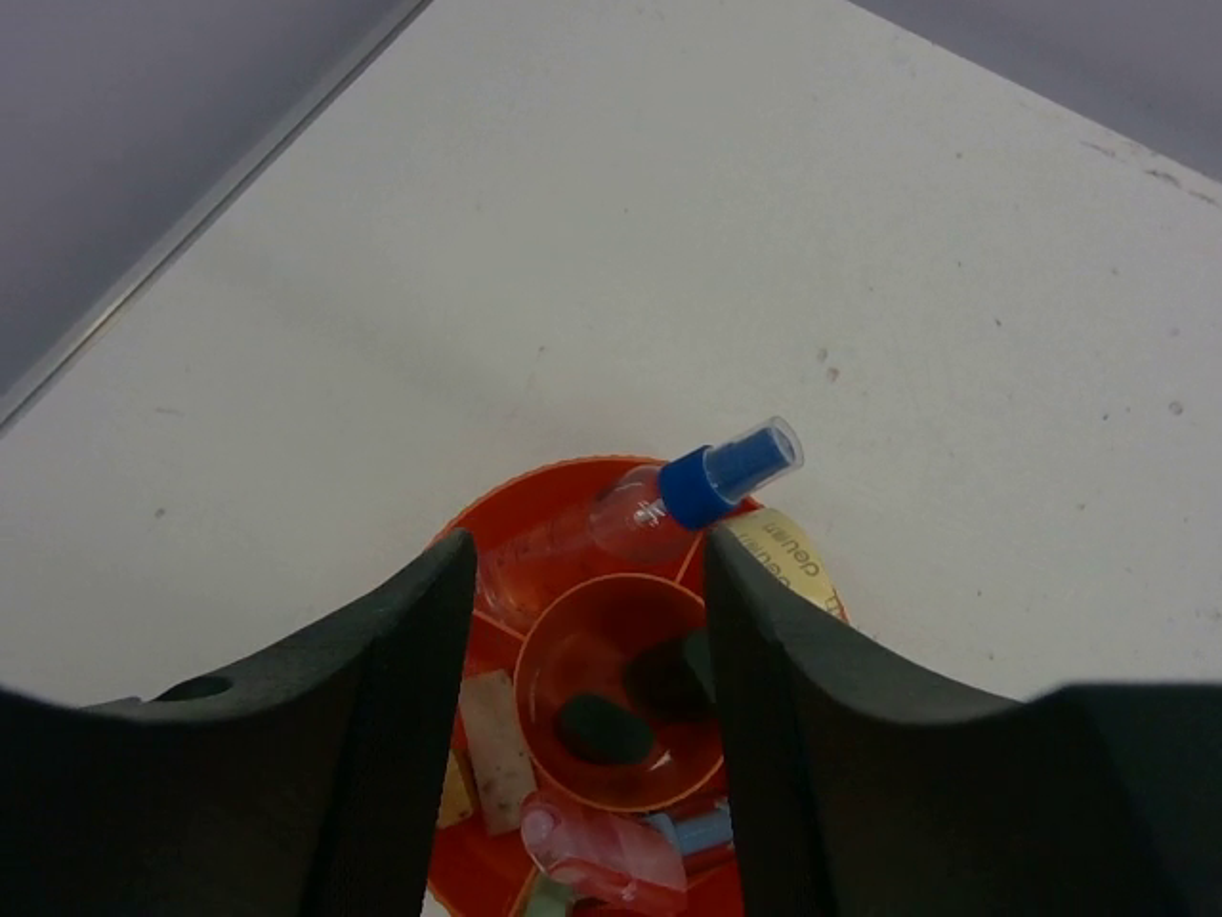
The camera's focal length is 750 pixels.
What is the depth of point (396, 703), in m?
0.100
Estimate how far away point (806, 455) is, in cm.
35.1
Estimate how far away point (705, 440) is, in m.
0.350
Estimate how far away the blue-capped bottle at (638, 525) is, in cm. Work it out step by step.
Real span ≈ 2.9 cm
Edges: (617, 482), (657, 562)
Span in the image = sqrt((657 - 617)^2 + (562 - 482)^2) = 89 px
Distance = focal length * real span / span in the image = 750 * 2.9 / 89 = 24.4 cm
